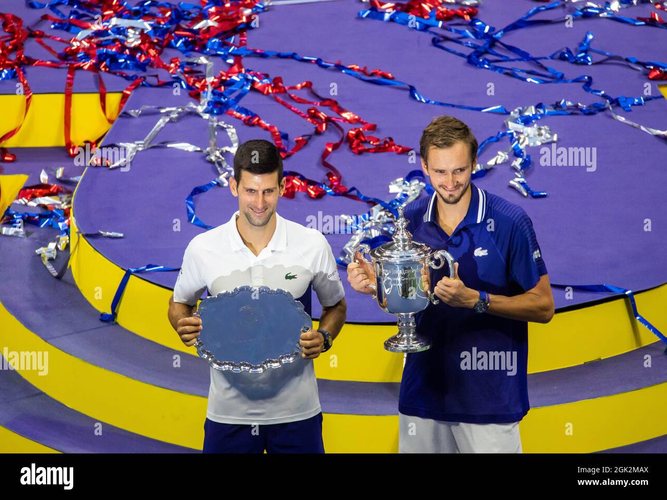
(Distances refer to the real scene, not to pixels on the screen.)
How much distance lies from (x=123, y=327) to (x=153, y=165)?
1163 mm

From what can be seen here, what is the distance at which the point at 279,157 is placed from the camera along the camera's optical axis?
2428 mm

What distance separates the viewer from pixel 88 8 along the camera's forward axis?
6861mm

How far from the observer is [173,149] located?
4876 millimetres

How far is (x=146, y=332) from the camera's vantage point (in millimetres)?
3753

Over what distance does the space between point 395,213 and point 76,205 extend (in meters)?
1.55

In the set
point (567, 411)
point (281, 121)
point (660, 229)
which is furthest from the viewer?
point (281, 121)

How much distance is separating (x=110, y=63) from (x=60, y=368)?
290 cm

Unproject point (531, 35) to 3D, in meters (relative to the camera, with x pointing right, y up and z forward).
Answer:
(1.36, 1.47, 6.28)

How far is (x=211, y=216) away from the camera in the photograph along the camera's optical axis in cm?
421

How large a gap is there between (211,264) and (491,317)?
30.7 inches

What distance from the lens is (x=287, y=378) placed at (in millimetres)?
2484

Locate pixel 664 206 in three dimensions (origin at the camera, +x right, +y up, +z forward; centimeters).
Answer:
(153, 20, 423)

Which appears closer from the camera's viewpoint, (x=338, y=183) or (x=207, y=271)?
(x=207, y=271)

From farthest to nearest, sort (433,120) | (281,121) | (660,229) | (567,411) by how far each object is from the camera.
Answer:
(281,121) → (660,229) → (567,411) → (433,120)

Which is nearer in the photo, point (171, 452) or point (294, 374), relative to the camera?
point (294, 374)

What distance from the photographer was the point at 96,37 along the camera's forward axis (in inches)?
250

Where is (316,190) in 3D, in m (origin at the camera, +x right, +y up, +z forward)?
(-0.08, 0.28, 4.37)

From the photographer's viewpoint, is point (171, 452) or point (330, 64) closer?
point (171, 452)

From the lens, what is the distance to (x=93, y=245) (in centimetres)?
400

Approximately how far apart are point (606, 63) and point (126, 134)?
9.90 feet

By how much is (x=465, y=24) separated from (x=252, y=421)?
462 centimetres
